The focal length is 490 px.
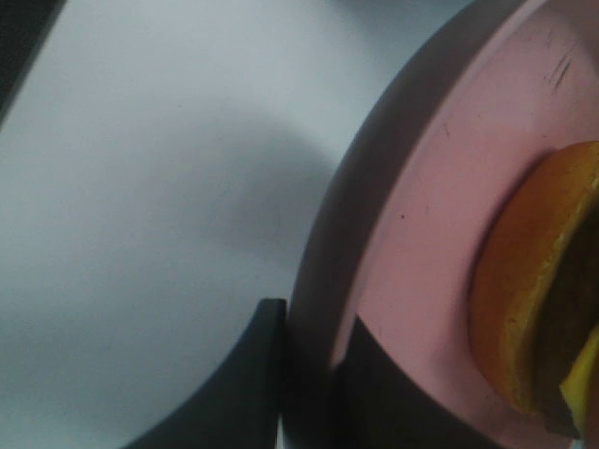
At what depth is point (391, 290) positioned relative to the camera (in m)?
0.130

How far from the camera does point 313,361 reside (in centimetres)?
8.9

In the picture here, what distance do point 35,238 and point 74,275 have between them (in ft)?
0.087

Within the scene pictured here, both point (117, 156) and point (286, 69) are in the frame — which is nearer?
point (117, 156)

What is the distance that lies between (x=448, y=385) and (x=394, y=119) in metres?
0.102

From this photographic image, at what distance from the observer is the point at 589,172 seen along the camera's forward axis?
0.490ft

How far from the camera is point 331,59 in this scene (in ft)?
1.064

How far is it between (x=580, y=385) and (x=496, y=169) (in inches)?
2.53

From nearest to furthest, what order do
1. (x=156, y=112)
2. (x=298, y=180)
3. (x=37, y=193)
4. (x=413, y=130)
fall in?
(x=413, y=130)
(x=37, y=193)
(x=156, y=112)
(x=298, y=180)

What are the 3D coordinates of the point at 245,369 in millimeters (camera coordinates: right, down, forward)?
(-9, 25, 84)

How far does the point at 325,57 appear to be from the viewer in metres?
0.320

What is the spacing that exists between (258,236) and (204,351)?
79 mm

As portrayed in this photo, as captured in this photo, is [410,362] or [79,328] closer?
[410,362]

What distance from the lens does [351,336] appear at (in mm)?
95

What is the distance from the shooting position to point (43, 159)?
219 mm

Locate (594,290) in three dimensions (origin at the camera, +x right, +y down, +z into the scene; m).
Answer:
(0.084, 0.019, 0.139)

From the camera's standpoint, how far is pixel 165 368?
11.47 inches

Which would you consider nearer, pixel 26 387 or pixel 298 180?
pixel 26 387

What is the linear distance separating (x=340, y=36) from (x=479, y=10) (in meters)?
0.249

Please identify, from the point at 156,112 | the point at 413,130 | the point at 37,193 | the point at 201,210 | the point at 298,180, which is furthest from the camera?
the point at 298,180

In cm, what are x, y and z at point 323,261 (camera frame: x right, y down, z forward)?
(0.4, 0.7, 8.9)

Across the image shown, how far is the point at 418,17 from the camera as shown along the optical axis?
1.235ft

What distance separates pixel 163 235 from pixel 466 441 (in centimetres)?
22.8
